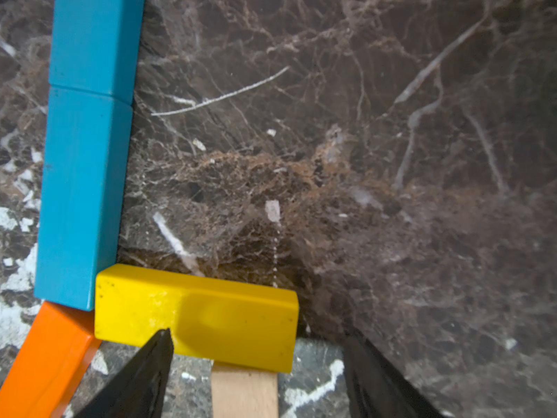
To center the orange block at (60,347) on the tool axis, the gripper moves 0.094 meters to the left and 0.016 meters down.
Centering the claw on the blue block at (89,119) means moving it 0.070 meters to the left and 0.076 meters up.
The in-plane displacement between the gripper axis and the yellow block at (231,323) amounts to 0.011 meters to the left and 0.002 meters up.
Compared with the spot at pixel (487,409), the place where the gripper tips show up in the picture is higher.
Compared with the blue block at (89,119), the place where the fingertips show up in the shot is lower.
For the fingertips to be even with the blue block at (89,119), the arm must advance 0.040 meters.
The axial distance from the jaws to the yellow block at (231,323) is 0.007 meters.
